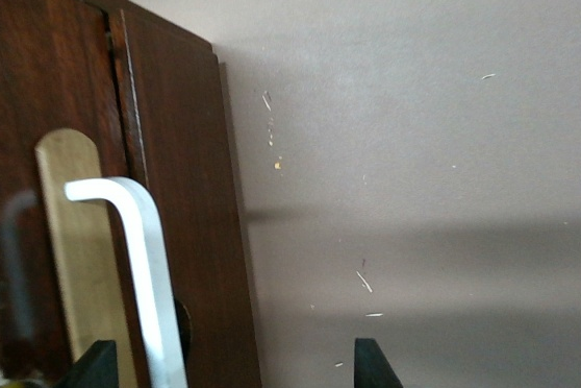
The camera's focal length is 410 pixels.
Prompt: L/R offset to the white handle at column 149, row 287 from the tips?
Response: 1.2 inches left

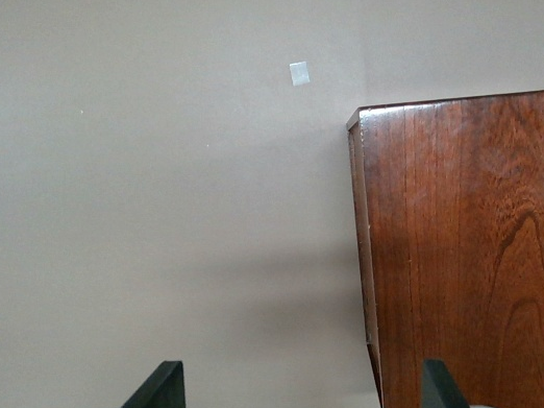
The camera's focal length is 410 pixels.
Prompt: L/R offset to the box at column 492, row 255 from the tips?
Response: 6.8 inches right

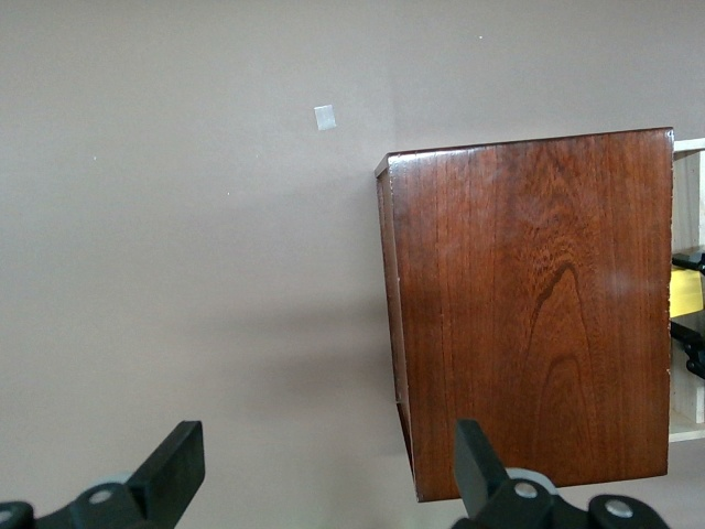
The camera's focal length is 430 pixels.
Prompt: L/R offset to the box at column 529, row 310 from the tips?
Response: 6.8 inches right

